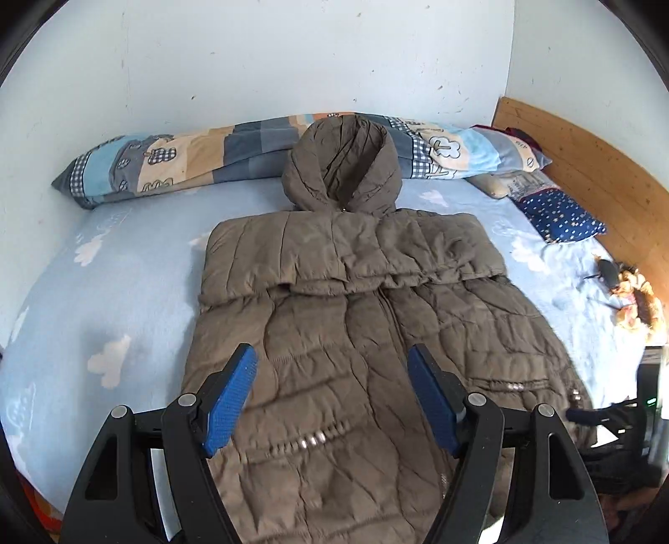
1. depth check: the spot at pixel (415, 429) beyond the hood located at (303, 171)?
No
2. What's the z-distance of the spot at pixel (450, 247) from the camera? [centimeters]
Approx. 38.6 centimeters
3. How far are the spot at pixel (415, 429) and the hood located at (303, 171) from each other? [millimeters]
Approx. 497 millimeters
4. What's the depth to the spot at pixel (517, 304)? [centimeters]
Approx. 32.7 centimeters
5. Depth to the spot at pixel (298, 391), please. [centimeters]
Approx. 23.4 centimeters
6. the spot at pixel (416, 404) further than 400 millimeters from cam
No
